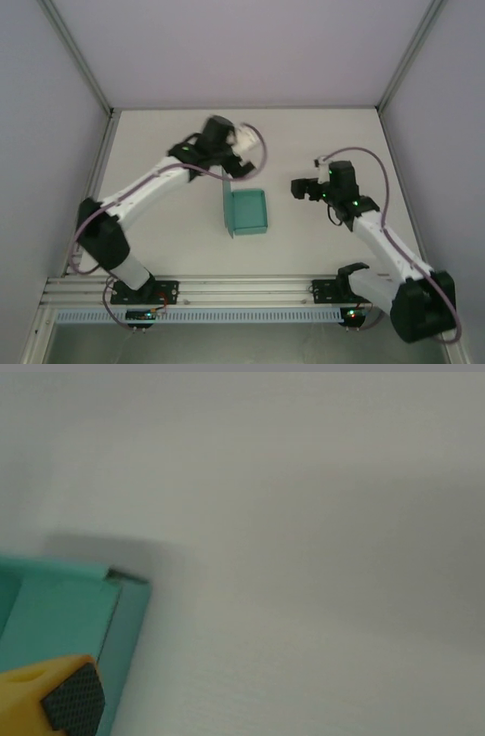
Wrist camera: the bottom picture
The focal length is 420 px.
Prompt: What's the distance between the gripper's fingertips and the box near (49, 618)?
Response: Approximately 24.6 centimetres.

